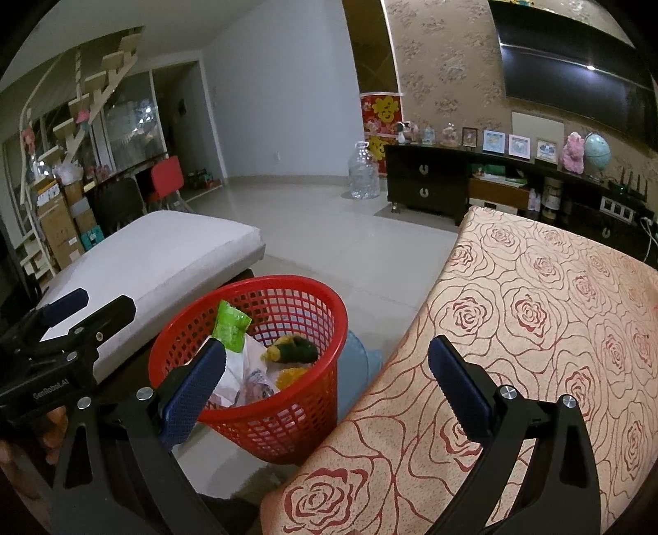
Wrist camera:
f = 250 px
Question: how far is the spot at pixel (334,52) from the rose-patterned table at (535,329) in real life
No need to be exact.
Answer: 223 centimetres

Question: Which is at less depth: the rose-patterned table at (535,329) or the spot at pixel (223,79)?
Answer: The rose-patterned table at (535,329)

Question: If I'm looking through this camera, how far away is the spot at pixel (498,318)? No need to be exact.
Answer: 27 centimetres

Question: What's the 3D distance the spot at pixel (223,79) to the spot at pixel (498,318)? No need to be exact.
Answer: 358 centimetres

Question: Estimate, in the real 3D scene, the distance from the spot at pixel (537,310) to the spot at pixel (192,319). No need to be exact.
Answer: 46 centimetres

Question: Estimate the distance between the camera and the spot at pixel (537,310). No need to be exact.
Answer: 26 centimetres

